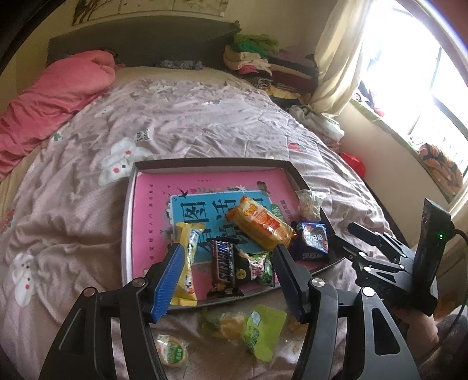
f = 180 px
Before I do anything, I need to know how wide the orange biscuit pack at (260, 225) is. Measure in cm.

About 4.7cm.

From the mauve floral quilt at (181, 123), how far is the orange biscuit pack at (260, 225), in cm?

About 37.3cm.

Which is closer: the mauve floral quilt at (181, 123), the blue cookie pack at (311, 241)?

The blue cookie pack.

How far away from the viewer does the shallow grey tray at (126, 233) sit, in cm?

About 19.7cm.

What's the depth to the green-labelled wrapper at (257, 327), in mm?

About 144mm.

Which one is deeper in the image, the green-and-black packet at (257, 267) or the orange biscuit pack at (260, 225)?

The orange biscuit pack.

